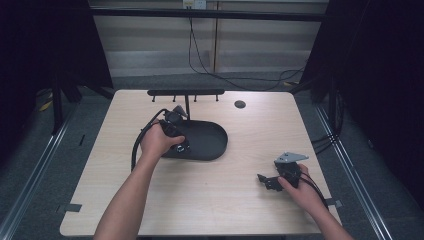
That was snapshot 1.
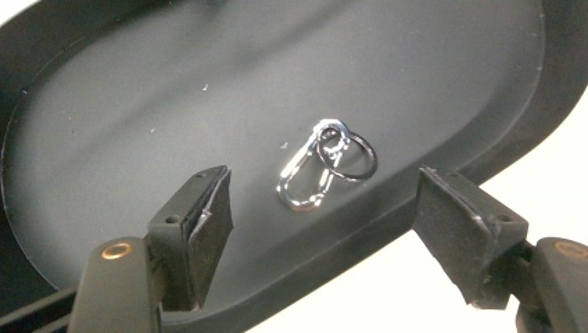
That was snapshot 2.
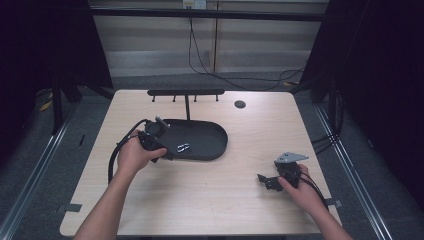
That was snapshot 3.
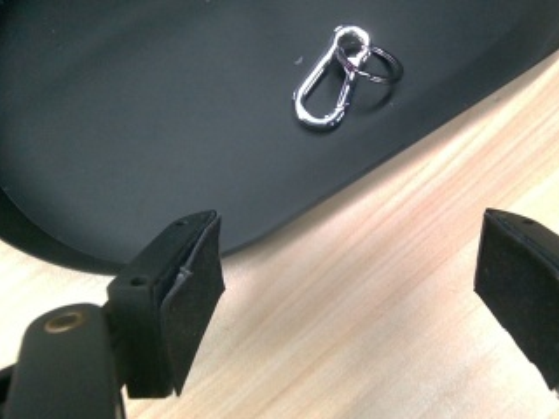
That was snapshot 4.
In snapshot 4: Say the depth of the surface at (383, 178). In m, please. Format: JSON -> {"result_m": 0.166}
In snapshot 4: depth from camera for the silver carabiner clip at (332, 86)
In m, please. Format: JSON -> {"result_m": 0.168}
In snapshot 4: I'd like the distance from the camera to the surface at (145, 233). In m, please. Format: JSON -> {"result_m": 0.163}
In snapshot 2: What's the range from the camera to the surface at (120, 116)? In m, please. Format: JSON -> {"result_m": 0.146}
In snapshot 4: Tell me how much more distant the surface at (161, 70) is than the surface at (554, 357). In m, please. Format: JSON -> {"result_m": 0.100}
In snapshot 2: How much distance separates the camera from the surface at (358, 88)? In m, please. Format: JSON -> {"result_m": 0.154}
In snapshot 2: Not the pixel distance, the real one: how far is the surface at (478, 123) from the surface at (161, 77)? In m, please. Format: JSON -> {"result_m": 0.165}
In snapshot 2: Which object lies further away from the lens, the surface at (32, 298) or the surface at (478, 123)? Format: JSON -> {"result": "surface at (478, 123)"}
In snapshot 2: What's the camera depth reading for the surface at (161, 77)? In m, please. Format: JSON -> {"result_m": 0.147}
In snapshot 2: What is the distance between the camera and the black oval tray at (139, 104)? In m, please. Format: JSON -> {"result_m": 0.146}
